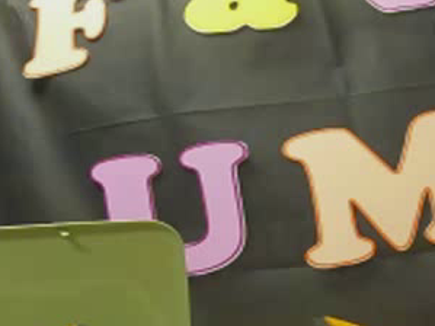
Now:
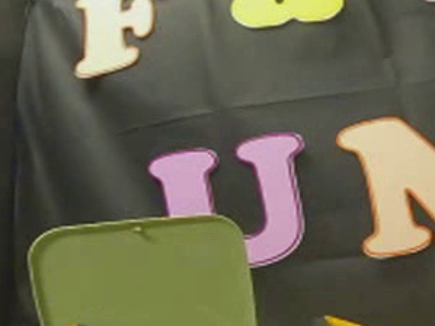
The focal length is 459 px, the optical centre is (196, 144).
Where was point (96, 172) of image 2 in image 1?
[38, 174]
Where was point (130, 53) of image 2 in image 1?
[79, 54]
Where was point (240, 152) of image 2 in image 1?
[184, 158]
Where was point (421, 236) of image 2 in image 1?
[364, 247]
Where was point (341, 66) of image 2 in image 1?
[291, 74]
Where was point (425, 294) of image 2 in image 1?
[368, 306]
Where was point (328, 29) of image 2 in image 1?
[280, 37]
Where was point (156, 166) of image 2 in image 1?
[98, 170]
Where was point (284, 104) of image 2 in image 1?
[231, 111]
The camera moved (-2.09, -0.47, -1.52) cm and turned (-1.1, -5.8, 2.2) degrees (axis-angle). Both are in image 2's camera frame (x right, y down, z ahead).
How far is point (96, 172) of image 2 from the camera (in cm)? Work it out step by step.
Same point in image 1: (38, 174)
Lens distortion: too large to triangulate
Estimated depth ≈ 96.6 cm
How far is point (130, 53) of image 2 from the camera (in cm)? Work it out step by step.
Same point in image 1: (79, 54)
Lens distortion: too large to triangulate
Estimated depth ≈ 103.6 cm
